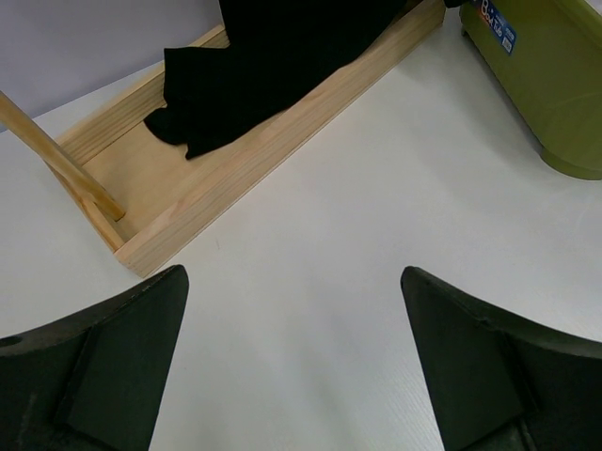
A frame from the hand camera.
Prompt: Depth estimate for the blue label at pixel (x=499, y=23), please.
Response: approx. 421 millimetres

Prompt: Next, the distance between the green bin at pixel (x=555, y=104) and the blue label at pixel (x=499, y=23).
Response: approx. 128 millimetres

Prompt: In this picture, how far from the camera is the green bin at pixel (x=555, y=104)?
Response: approx. 368 millimetres

Prompt: Now find how far the point at (x=150, y=313) is from the point at (x=148, y=40).
Response: approx. 628 millimetres

Prompt: Is the camera more than 1000 millimetres away from the point at (x=392, y=70)? Answer yes or no.
Response: no

Prompt: How much is the distance from the point at (x=40, y=126) to the point at (x=392, y=70)?
Response: approx. 562 millimetres

Prompt: depth from camera for the point at (x=68, y=268)
Response: approx. 449 millimetres

Prompt: From where this photo was taken, how far away is the point at (x=108, y=164)?
Response: approx. 515 millimetres

